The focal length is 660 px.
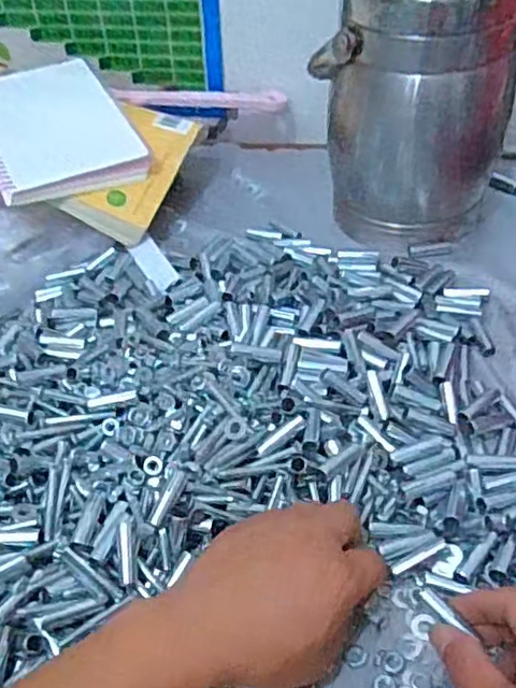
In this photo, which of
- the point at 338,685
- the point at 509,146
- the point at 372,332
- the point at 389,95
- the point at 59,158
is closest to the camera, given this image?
the point at 338,685

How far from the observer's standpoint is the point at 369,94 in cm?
62.4

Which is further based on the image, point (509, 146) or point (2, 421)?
point (509, 146)

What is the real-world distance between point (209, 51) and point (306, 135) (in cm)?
14.6

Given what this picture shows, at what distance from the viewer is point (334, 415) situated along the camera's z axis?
480mm

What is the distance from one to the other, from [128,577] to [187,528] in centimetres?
4.9

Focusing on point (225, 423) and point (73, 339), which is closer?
point (225, 423)

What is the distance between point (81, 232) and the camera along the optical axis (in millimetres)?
691

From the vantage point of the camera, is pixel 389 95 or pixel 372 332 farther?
pixel 389 95

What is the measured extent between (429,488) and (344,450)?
2.47 inches

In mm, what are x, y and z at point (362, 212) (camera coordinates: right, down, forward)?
(104, -125, 701)

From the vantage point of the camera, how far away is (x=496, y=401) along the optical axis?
1.669 feet

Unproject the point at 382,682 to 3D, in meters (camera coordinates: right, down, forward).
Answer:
(0.073, 0.199, 0.363)

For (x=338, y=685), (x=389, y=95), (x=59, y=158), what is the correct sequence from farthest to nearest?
(x=59, y=158) → (x=389, y=95) → (x=338, y=685)

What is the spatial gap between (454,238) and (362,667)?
0.446 meters

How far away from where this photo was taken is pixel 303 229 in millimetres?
712

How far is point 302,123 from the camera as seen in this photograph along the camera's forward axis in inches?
33.40

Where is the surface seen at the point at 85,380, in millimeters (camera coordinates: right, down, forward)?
(-134, 30, 511)

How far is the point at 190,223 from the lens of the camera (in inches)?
28.85

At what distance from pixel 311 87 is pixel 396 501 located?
0.540 m

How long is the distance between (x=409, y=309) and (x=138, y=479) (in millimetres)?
285

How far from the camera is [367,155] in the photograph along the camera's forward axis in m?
0.659

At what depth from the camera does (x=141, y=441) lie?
1.515 ft
